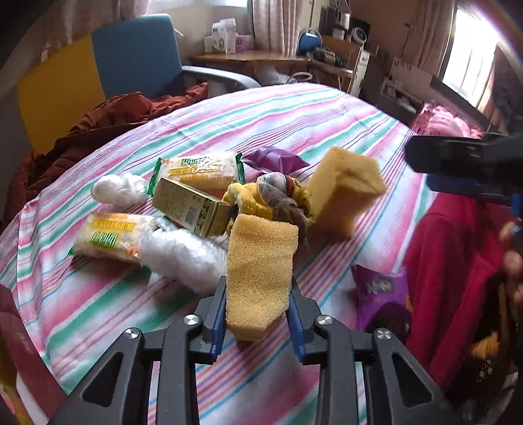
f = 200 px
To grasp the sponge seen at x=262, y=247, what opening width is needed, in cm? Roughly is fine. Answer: The sponge seen at x=262, y=247 measures 3 centimetres across.
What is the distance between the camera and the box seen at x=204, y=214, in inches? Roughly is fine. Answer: Seen from the camera, the box seen at x=204, y=214 lies at a depth of 6 inches.
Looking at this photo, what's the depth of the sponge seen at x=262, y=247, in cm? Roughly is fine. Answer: Seen from the camera, the sponge seen at x=262, y=247 lies at a depth of 11 centimetres.
